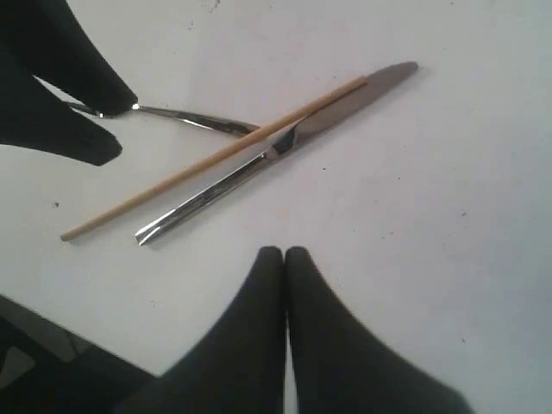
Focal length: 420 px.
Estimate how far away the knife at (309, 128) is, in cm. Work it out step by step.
Actual span ~ 21.3 cm
Endpoints: (137, 242), (412, 62)
Span in pixels = sqrt((412 - 137)**2 + (242 - 62)**2) = 329 px
Distance = focal length * actual span / span in pixels = 420 * 21.3 / 329 = 27.2 cm
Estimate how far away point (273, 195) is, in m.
0.27
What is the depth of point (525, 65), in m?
0.24
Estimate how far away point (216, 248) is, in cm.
27.7
